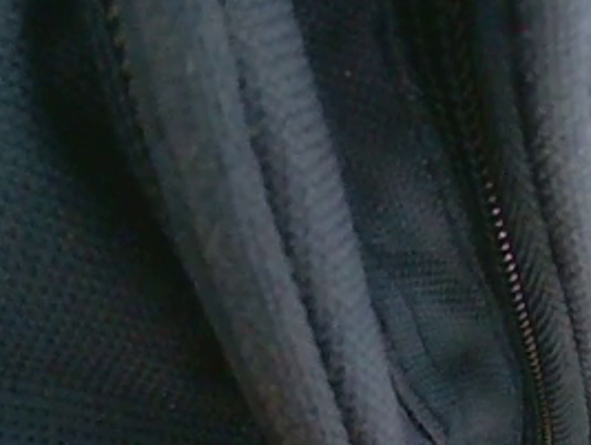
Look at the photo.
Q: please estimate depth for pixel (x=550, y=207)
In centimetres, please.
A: 7.1 cm.
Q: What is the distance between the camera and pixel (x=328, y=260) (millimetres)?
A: 61 mm.
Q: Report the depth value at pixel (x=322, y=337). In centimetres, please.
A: 6.2 cm.
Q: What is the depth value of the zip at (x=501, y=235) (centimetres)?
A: 7.6 cm.
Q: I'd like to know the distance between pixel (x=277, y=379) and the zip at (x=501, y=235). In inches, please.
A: 1.0 in.
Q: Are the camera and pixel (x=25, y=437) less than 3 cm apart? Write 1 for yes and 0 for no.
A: 0
